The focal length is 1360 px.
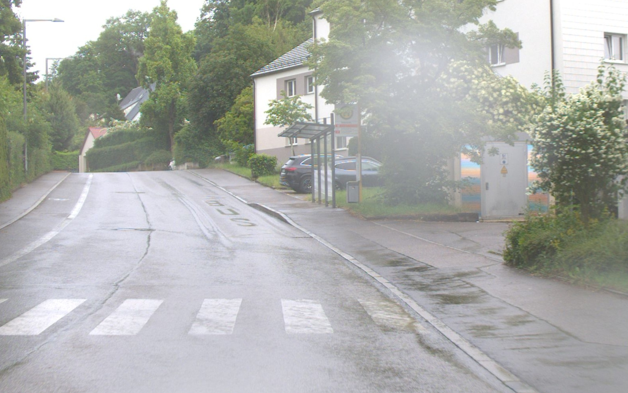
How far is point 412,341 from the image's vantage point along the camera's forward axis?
43.1ft

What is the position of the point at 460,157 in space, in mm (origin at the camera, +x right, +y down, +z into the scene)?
(4669, -1231, 43254)

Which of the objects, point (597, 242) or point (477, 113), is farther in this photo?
point (477, 113)

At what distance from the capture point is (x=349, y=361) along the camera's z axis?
38.3ft

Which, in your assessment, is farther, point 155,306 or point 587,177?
point 587,177

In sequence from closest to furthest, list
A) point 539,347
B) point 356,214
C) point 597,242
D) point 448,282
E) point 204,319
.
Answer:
point 539,347
point 204,319
point 597,242
point 448,282
point 356,214

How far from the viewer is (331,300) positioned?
17.5 meters

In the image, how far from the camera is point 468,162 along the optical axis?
42.5m

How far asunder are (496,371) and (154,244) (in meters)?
18.0

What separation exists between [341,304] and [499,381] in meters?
6.39

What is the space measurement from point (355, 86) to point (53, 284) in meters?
22.7

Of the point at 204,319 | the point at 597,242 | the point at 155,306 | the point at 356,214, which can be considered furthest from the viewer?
the point at 356,214

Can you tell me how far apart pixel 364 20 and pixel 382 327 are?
84.3ft

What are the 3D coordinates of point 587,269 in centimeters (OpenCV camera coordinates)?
(372, 98, 1849)

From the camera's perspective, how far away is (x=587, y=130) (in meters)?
19.0

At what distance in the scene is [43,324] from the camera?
14.4 metres

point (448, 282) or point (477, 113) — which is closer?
point (448, 282)

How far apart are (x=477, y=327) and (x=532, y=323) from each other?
78cm

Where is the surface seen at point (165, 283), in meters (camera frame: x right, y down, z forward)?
(-2.15, 1.24, 19.67)

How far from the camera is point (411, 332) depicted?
13895 mm

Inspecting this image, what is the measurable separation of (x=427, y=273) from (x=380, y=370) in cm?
1000

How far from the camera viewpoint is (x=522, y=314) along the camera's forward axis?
15.0 meters

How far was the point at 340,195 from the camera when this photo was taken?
148 ft
